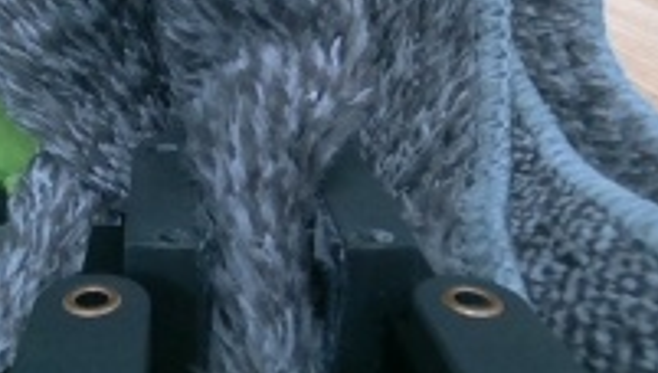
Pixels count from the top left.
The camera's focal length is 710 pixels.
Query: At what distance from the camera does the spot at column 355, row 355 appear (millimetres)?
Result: about 82 millimetres
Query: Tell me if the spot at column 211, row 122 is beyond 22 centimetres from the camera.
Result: no
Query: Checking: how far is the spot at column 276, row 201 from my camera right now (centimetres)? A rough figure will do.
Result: about 9 centimetres
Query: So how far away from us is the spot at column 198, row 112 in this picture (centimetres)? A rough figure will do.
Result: about 9 centimetres
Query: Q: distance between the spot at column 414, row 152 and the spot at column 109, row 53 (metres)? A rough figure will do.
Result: about 0.05 metres
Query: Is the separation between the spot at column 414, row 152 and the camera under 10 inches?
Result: yes
